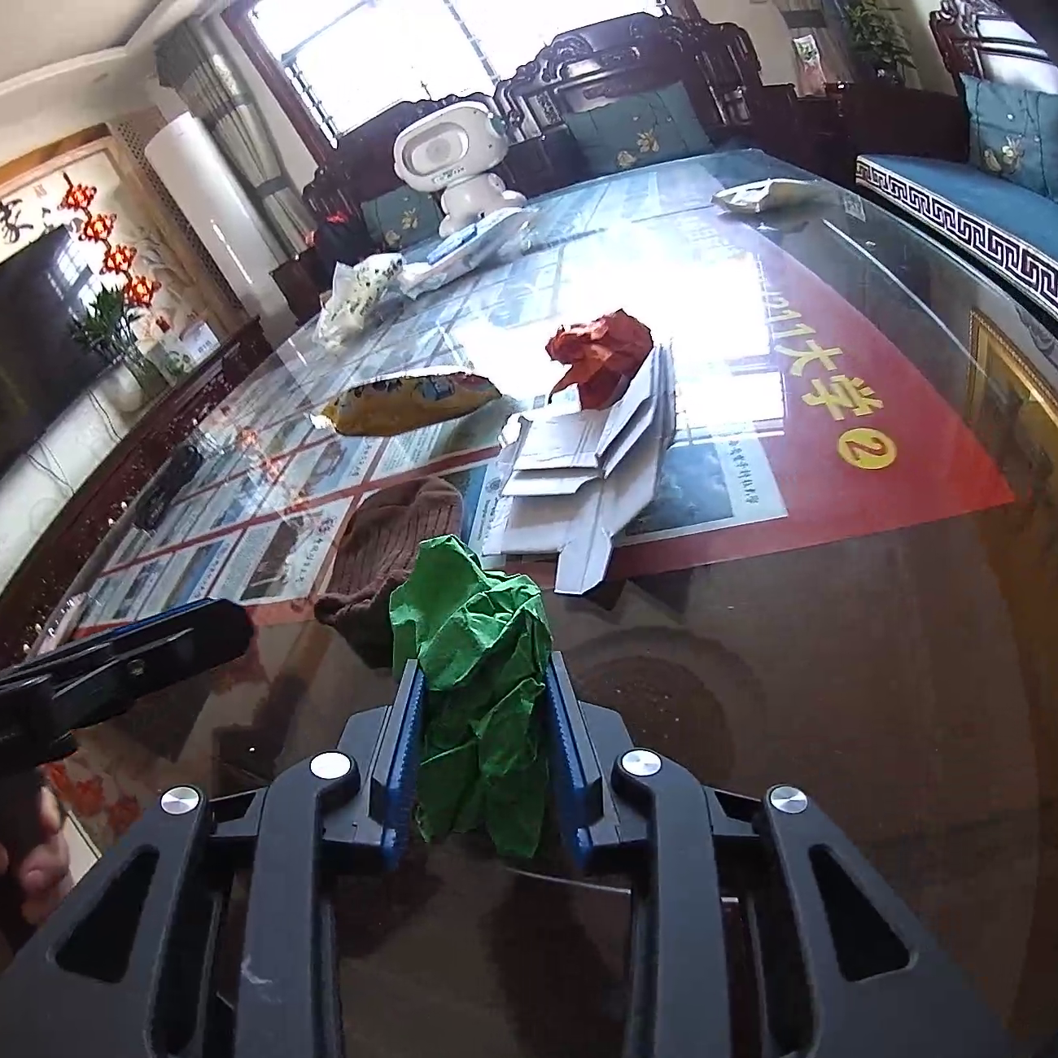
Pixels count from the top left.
### Any idea how wide the snack wrapper seen at [387, 405] is, in mm?
around 32mm

### the depth at the snack wrapper seen at [387, 405], in mm?
around 257mm

### I'm curious how long the snack wrapper seen at [387, 405] is. Measure in mm.
around 88mm

